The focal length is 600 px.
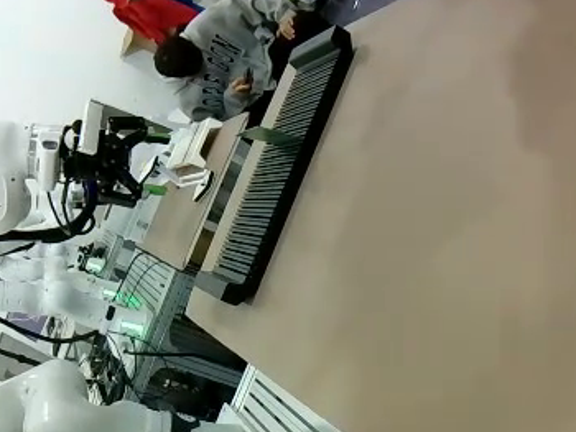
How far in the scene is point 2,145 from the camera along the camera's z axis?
817mm

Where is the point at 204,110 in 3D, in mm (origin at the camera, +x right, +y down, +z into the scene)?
(-384, -500, 2745)

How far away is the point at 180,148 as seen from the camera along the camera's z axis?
2674 millimetres

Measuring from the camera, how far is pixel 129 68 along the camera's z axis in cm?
520.9

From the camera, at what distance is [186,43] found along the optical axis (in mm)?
2443

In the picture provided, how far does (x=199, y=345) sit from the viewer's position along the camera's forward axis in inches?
85.83

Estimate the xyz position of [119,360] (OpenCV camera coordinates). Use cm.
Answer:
(-62.6, 52.8, 208.8)

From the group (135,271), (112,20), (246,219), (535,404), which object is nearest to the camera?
(535,404)

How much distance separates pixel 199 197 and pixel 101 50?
3.548 meters

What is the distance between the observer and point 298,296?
76.5cm

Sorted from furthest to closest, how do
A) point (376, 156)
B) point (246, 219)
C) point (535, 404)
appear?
1. point (246, 219)
2. point (376, 156)
3. point (535, 404)

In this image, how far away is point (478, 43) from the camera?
0.636m

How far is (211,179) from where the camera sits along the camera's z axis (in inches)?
82.87

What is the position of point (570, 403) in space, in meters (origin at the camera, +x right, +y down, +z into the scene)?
(0.188, 0.118, 0.347)

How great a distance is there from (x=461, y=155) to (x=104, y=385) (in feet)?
6.497

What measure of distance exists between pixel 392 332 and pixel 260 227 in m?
0.404

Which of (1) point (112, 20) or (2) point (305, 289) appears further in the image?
(1) point (112, 20)

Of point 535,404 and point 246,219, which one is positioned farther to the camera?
point 246,219

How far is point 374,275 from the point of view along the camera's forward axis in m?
0.633

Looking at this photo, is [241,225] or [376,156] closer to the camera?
[376,156]

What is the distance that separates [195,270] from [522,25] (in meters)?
1.614

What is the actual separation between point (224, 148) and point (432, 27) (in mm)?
1444

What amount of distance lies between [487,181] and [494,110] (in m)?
0.083
